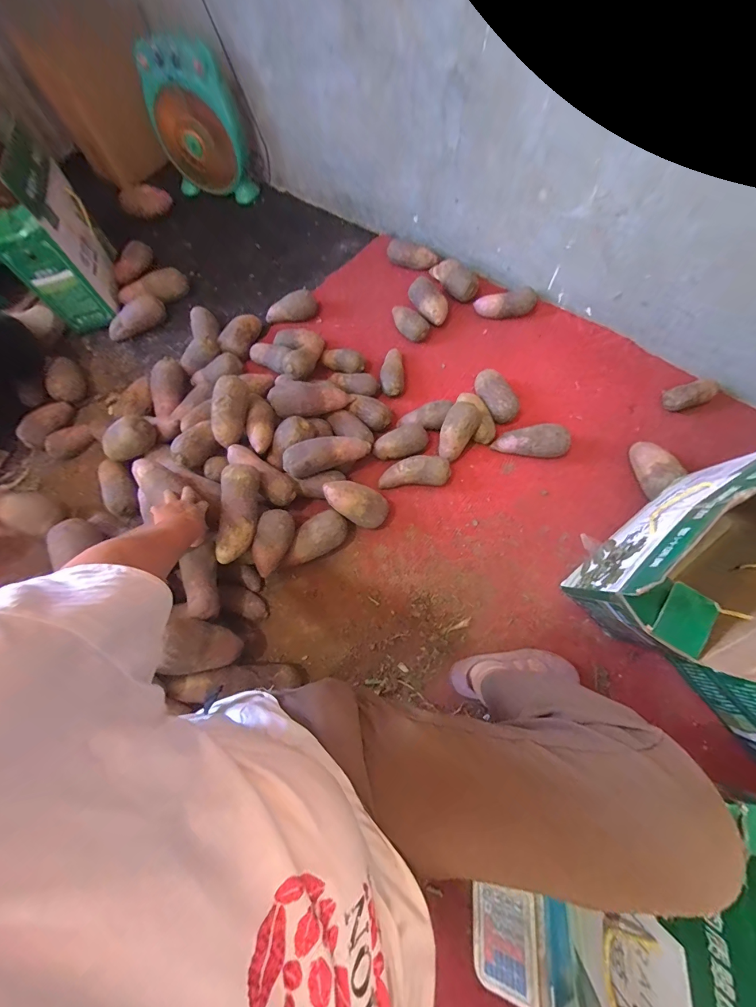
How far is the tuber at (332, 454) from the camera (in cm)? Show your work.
Opposite edges: (282, 467), (371, 445)
Physical size ≈ 20.6 cm
Apparent size = √((371 − 282)² + (467 − 445)²) = 92 px
Focal length ≈ 370 px
Distance = focal length × physical size ÷ apparent size = 370 × 20.6 ÷ 92 = 82.8 cm
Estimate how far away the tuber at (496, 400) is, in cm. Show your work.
Opposite edges: (480, 371), (514, 420)
Physical size ≈ 15.0 cm
Apparent size = √((514 − 480)² + (420 − 371)²) = 60 px
Distance = focal length × physical size ÷ apparent size = 370 × 15.0 ÷ 60 = 92.5 cm
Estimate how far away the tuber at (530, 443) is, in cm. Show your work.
Opposite edges: (491, 443), (571, 443)
Physical size ≈ 19.1 cm
Apparent size = 571 − 491 = 80 px
Distance = focal length × physical size ÷ apparent size = 370 × 19.1 ÷ 80 = 88.3 cm
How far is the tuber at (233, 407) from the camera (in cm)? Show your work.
Opposite edges: (233, 375), (226, 449)
Physical size ≈ 16.3 cm
Apparent size = √((233 − 226)² + (449 − 375)²) = 74 px
Distance = focal length × physical size ÷ apparent size = 370 × 16.3 ÷ 74 = 81.5 cm
